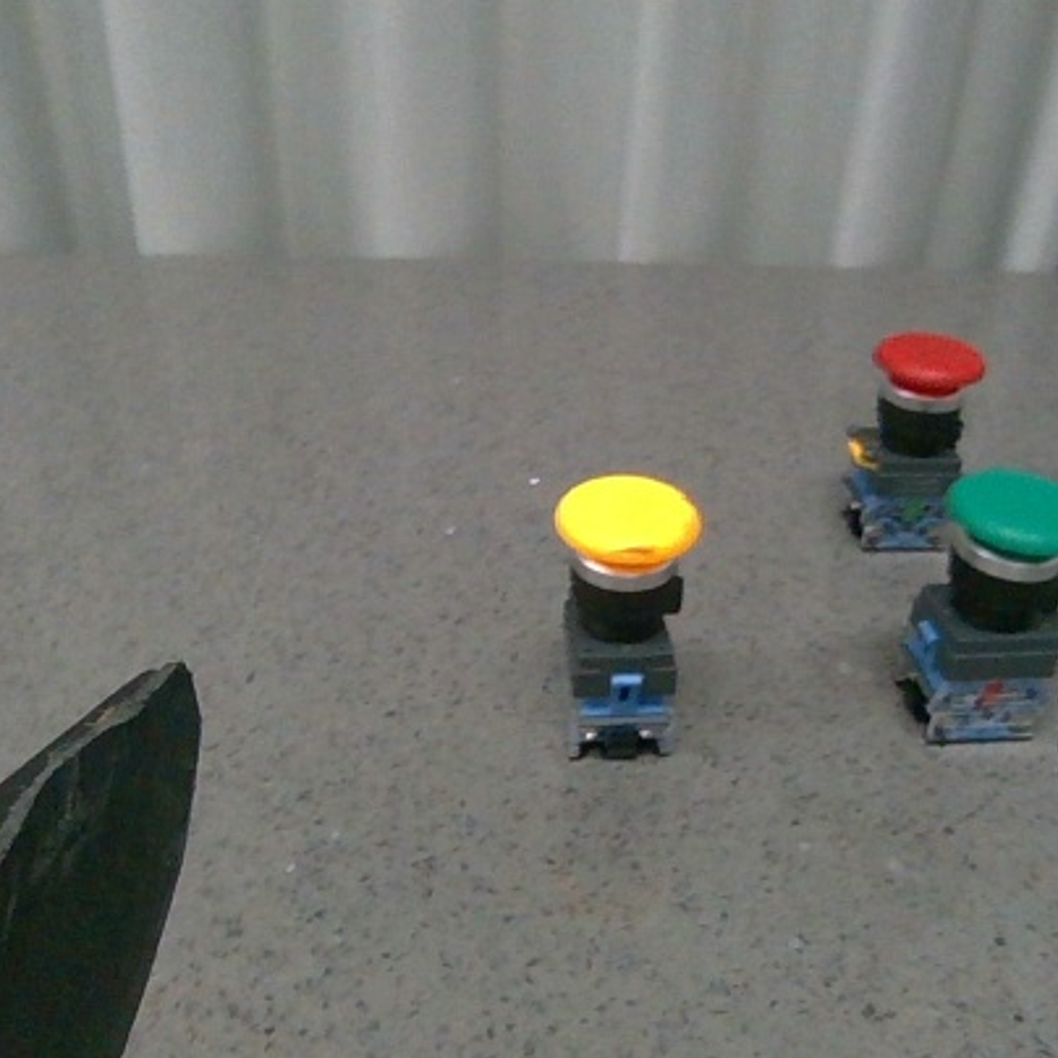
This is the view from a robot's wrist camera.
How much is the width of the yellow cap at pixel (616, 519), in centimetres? roughly 3.7 centimetres
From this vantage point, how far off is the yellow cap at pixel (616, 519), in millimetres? roughly 273 millimetres
